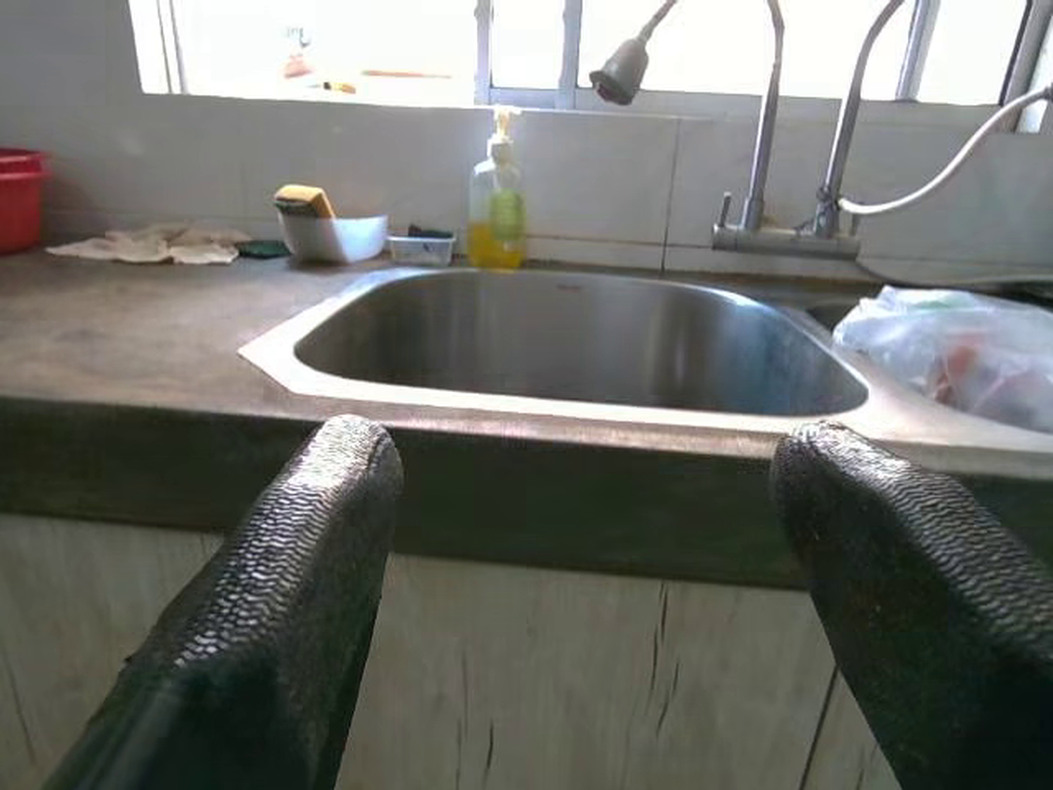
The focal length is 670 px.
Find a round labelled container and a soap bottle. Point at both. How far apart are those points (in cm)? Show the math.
Round labelled container: pixel (30, 176), depth ≈ 77.6 cm
Soap bottle: pixel (496, 198), depth ≈ 80.4 cm
Difference in the image plane ≈ 54.0 cm
Depth difference = 80.4 − 77.6 = 2.8 cm
Total distance = √(difference in the image plane² + depth difference²) = √(54.0² + 2.8²) = 54.1 cm
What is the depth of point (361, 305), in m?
0.662
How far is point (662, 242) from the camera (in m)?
0.872
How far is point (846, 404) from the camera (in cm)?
51.9
